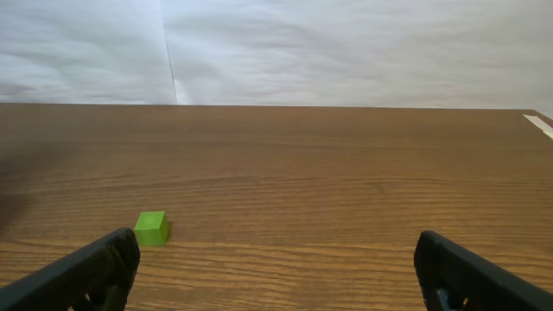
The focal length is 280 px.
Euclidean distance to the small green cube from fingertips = 24.3 centimeters
